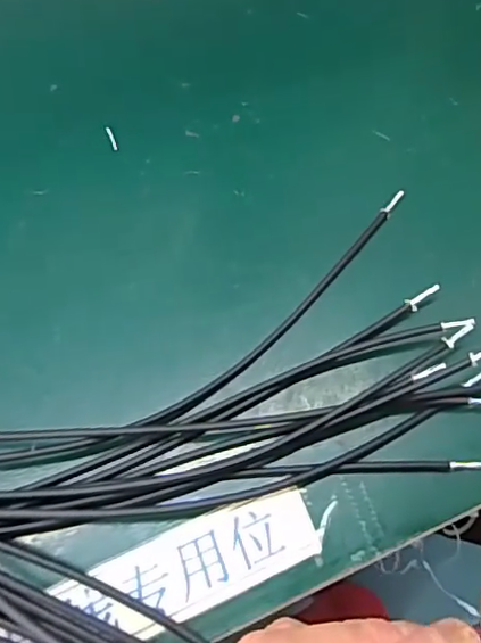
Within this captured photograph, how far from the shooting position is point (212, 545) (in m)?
0.288

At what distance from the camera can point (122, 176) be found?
350 mm

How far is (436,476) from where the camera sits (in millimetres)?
291

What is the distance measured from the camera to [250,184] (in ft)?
1.133

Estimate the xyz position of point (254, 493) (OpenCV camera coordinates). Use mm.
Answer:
(7, 71, 290)

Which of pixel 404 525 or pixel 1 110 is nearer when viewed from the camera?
pixel 404 525

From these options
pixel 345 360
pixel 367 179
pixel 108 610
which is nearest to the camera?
pixel 108 610

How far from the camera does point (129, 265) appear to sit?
0.334 m

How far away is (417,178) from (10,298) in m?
0.223

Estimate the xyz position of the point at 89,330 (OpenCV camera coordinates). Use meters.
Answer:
(-0.073, 0.001, 0.323)

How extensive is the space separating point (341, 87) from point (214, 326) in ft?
0.543

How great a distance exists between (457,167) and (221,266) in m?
0.147

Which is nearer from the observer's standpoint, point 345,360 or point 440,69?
point 345,360

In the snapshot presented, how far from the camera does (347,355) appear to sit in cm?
31.0

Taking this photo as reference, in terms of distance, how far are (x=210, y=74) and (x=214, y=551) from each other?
0.258 metres

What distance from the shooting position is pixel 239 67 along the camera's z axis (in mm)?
370

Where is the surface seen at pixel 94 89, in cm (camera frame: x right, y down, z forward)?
(-8.6, -14.0, 36.7)

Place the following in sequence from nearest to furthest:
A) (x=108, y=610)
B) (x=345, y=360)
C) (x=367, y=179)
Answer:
(x=108, y=610), (x=345, y=360), (x=367, y=179)

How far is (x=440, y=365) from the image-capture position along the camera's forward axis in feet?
0.960

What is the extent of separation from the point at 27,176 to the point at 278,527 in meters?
0.221

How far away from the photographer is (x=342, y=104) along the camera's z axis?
14.15 inches

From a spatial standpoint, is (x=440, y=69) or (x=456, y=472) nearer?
(x=456, y=472)

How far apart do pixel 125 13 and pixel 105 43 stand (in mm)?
28
